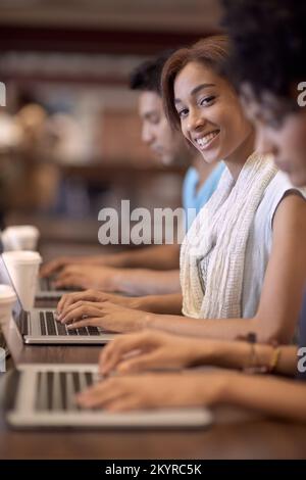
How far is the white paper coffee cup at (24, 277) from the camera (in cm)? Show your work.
Edge pixels: (8, 251), (32, 308)
Real size: about 14.8 cm
Size in pixels = sqrt((32 - 8)^2 + (308 - 251)^2) = 62 px
Focal length: about 1010 px
Distance from the camera = focal length * real size / size in pixels = 1010 * 14.8 / 62 = 241.1 cm
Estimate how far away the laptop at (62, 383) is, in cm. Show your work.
Edge pixels: (6, 413), (211, 413)
Real size: about 34.8 cm
Size in pixels = 211 - 6 = 205 px
Distance from the camera = focal length * real size / size in pixels = 1010 * 34.8 / 205 = 171.5 cm
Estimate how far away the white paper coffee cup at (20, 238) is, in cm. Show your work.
Edge pixels: (0, 237), (39, 237)
Real size: about 11.6 cm
Size in pixels = 39 - 0 = 39 px
Distance from the camera = focal length * real size / size in pixels = 1010 * 11.6 / 39 = 300.4 cm
